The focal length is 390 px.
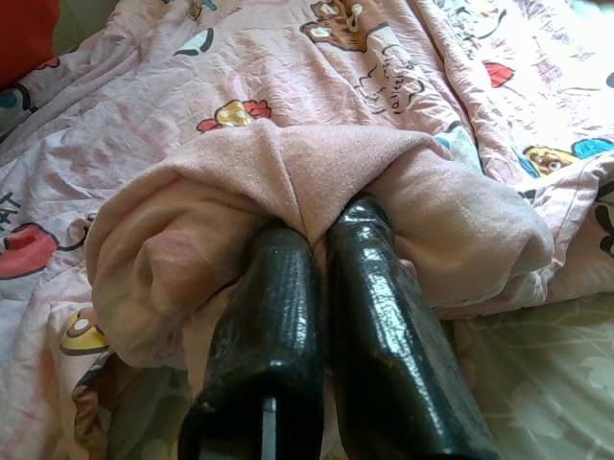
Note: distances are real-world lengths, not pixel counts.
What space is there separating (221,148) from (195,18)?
2.369 feet

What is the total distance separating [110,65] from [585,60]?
719mm

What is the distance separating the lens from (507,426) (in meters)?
0.289

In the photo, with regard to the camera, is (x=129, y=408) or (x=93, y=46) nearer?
(x=129, y=408)

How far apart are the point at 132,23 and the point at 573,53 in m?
0.714

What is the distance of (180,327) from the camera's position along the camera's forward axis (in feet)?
0.350

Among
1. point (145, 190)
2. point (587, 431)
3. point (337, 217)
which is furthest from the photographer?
point (587, 431)

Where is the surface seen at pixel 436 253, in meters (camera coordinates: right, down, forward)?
(0.036, 0.007, 0.104)

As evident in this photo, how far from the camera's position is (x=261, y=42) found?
0.640 metres

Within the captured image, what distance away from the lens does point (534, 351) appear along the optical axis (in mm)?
328

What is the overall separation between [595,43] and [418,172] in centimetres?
68.2

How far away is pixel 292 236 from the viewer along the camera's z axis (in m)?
0.082

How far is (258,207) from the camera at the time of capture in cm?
9.3

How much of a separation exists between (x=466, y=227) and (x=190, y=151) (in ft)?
0.254

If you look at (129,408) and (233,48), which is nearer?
(129,408)

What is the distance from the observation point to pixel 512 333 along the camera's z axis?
0.336 metres

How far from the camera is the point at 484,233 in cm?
10.0

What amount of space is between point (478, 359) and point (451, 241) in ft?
0.867

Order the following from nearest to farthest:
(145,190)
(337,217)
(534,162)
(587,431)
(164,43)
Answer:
(337,217) → (145,190) → (587,431) → (534,162) → (164,43)

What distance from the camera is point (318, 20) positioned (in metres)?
0.715

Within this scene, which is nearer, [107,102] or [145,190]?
[145,190]

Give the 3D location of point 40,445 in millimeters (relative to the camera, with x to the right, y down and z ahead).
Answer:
(-181, 152, 267)

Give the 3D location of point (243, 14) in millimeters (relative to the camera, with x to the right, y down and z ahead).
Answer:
(-109, -387, 698)
